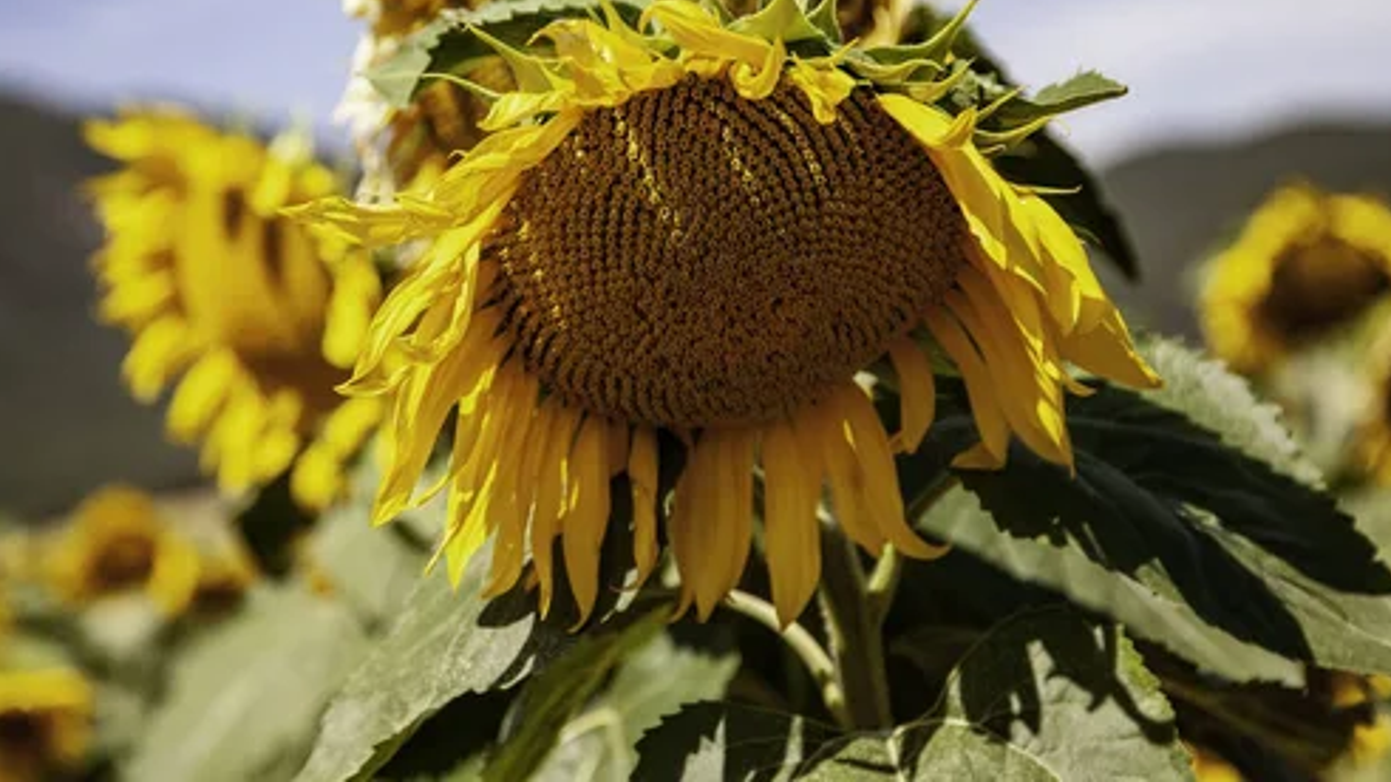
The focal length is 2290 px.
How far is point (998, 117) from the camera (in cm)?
67.1
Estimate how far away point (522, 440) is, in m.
0.717
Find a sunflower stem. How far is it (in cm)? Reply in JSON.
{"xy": [854, 636], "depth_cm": 75.8}
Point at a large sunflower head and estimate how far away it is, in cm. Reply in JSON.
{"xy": [718, 296], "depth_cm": 68.5}
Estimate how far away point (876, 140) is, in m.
0.683
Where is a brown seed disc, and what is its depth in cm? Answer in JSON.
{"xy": [720, 253], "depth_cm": 68.2}
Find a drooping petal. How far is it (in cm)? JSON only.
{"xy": [791, 517], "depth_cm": 71.7}
